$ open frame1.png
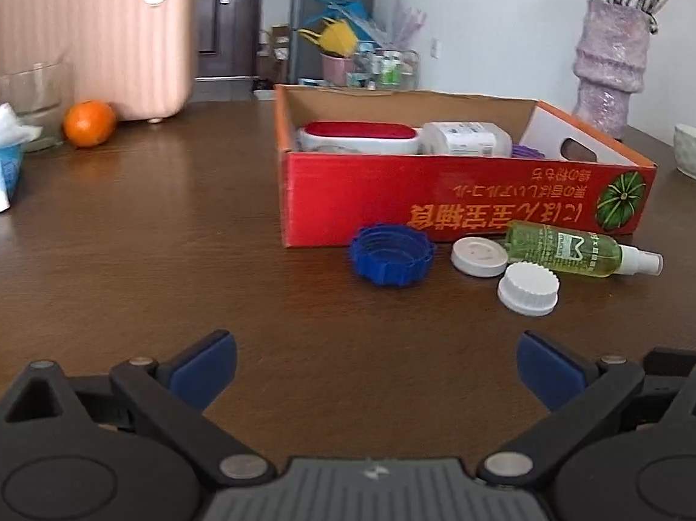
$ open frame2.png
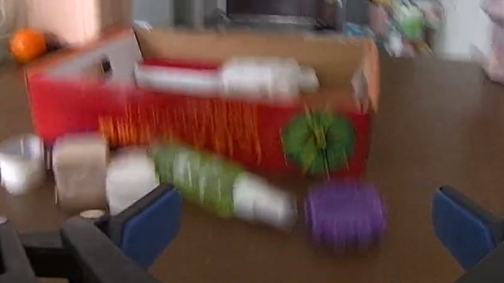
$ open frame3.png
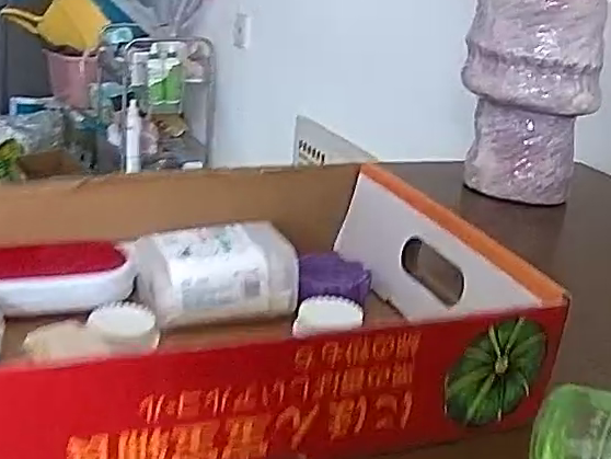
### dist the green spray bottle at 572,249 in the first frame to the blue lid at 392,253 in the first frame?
About 12.8cm.

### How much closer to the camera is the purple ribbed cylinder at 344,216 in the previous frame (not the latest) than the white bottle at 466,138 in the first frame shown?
17.2cm.

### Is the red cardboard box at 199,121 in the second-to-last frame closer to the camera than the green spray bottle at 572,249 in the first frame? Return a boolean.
False

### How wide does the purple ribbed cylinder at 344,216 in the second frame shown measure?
About 5.5cm.

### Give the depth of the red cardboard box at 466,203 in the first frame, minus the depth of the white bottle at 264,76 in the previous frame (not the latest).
-16.0cm.

